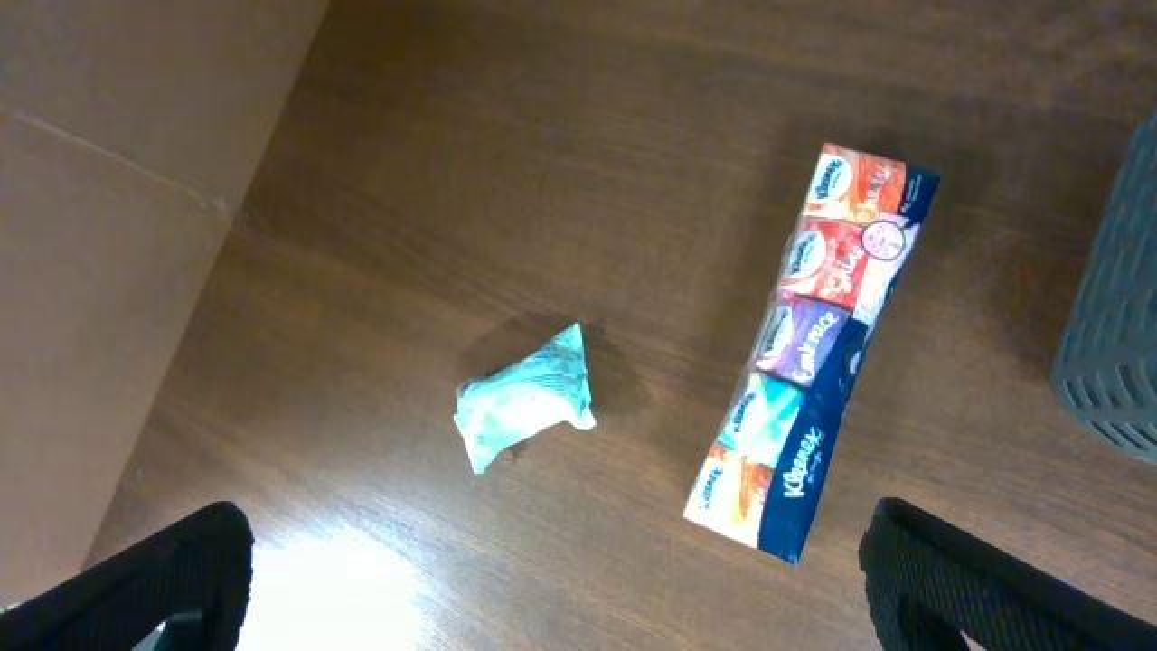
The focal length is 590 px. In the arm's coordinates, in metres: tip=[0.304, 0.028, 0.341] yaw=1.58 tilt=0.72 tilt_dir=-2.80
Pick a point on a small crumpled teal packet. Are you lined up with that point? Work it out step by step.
Small crumpled teal packet: at (525, 398)
Where the gripper would land, going straight down: (704, 475)
Offset right in the picture ≈ -0.130 m
Offset up in the picture ≈ 0.052 m
Picture right, in the arm's axes = (cos(yaw), sin(yaw)) = (cos(1.58), sin(1.58)) = (-0.009, 1.000)
Picture up, in the arm's axes = (-sin(yaw), cos(yaw)) = (-1.000, -0.009)
Move = offset right × picture right + offset up × picture up = -0.130 × (-0.009, 1.000) + 0.052 × (-1.000, -0.009) = (-0.051, -0.130) m
Goal = tip + move = (0.304, 0.028) + (-0.051, -0.130) = (0.253, -0.102) m
Distance to move = √((-0.051)² + (-0.130)²) = 0.140 m
Lined up (within 0.02 m)? 0.140 ≥ 0.02, so no
